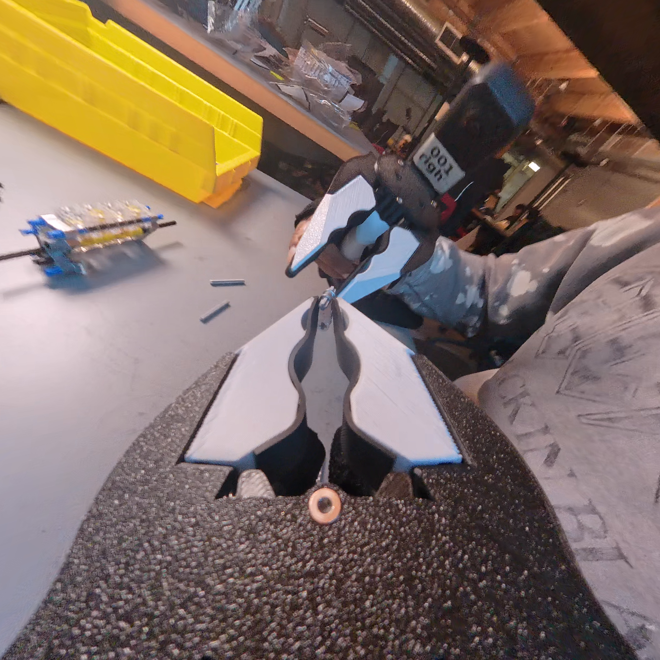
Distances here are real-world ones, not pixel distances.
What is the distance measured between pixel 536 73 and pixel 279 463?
726.1 cm

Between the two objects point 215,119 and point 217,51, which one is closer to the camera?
point 215,119

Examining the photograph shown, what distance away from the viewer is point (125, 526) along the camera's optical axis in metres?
0.052

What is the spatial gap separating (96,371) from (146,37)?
657mm

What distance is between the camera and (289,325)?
0.365ft

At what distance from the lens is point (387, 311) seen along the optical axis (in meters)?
0.419

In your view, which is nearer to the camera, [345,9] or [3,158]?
[3,158]

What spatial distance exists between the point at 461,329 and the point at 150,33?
2.407ft

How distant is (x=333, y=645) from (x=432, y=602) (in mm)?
15

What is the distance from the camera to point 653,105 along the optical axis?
319.3 cm

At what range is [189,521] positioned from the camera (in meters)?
0.050

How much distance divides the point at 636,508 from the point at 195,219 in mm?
483

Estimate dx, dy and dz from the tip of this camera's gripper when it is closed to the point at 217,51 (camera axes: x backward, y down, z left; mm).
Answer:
(-368, -509, 212)

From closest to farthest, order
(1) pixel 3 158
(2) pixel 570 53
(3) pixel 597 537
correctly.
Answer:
1. (3) pixel 597 537
2. (1) pixel 3 158
3. (2) pixel 570 53

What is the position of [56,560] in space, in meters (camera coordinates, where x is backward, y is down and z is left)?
(-0.122, 0.101, 0.120)

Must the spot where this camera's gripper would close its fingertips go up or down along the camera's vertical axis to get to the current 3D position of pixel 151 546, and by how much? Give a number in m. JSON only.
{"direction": "down", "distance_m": 0.051}

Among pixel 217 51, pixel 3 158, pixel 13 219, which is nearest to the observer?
pixel 13 219

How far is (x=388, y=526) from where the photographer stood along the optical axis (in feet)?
0.162

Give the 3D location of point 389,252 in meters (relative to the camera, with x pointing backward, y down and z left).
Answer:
(-0.199, -0.055, -0.043)

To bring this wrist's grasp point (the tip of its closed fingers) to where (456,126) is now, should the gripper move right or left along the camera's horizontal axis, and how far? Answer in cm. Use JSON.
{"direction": "right", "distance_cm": 8.8}

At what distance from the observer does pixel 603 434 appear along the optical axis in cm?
20.4

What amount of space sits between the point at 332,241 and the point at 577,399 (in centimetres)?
23.6

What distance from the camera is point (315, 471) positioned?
0.672 feet

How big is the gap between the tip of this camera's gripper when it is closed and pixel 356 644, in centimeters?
12.8

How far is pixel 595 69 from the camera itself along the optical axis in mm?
3070

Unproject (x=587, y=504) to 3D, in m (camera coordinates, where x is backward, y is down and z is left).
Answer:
(-0.191, 0.120, -0.177)

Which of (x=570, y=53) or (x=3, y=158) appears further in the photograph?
(x=570, y=53)
